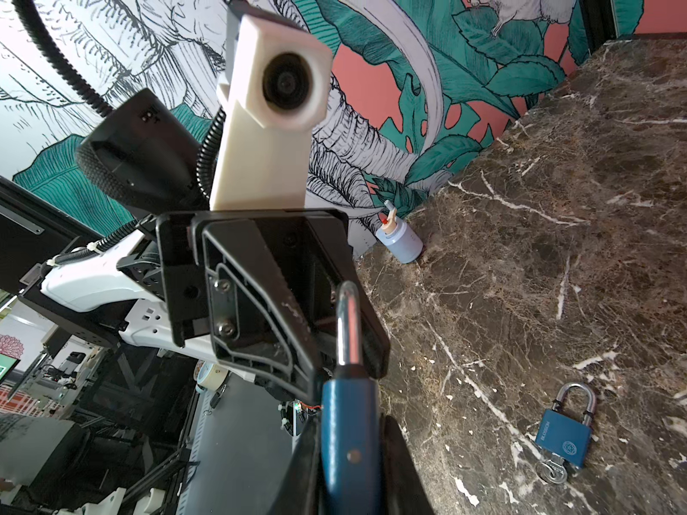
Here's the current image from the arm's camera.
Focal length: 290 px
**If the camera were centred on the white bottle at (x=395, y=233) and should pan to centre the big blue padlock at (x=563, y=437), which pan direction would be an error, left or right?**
left

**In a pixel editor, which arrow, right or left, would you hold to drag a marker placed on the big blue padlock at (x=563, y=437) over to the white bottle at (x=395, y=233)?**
left

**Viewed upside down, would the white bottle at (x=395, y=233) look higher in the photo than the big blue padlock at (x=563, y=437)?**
no

